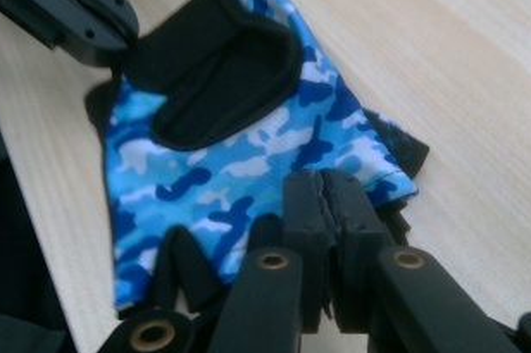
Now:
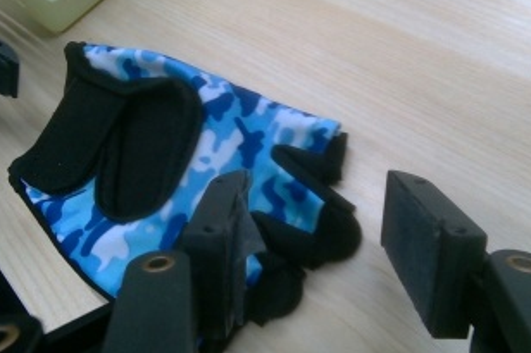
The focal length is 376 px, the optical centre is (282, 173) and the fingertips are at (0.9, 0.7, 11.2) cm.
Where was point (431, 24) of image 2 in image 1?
out of view
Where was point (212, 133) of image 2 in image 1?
[288, 115]
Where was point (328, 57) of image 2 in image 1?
[421, 60]
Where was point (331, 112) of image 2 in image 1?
[410, 121]
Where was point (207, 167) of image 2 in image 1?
[260, 144]
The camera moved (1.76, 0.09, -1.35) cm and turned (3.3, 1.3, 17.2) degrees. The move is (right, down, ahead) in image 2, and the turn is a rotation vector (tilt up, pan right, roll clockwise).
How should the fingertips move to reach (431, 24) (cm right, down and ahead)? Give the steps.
Match in image 1: out of view, so can't triangulate
Estimated depth ≈ 16.8 cm
Right of the camera = (x - centre x) * depth / focal length = (431 - 282) * 16.8 / 376 = 6.7 cm
Down from the camera = (y - centre y) * depth / focal length = (24 - 173) * 16.8 / 376 = -6.7 cm
From the fingertips = (right, down, depth) - fingertips = (6.7, -6.7, 16.8) - (0.9, 0.7, 11.2) = (5.8, -7.4, 5.6) cm
Between the fingers? no
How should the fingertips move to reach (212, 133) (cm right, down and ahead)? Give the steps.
Match in image 1: (288, 115)
Lens distortion: small
Corrected for the turn = (288, 115) rotated by (-3.3, -1.3, -17.2) degrees = (265, 139)
Parallax in x = 265 - 212 = 53 px
Pixels from centre = 265 - 282 = -17 px
Depth = (focal length * move right - pixels from centre * move ahead) / parallax = (376 * 1.76 - (-17) * (-1.35)) / 53 = (661.76 - 22.95) / 53 = 638.81 / 53 = 12.1 cm
Right of the camera = (x - centre x) * depth / focal length = (212 - 282) * 12.1 / 376 = -2.3 cm
Down from the camera = (y - centre y) * depth / focal length = (133 - 173) * 12.1 / 376 = -1.3 cm
From the fingertips = (right, down, depth) - fingertips = (-2.3, -1.3, 12.1) - (0.9, 0.7, 11.2) = (-3.2, -2.0, 0.9) cm
Between the fingers? maybe
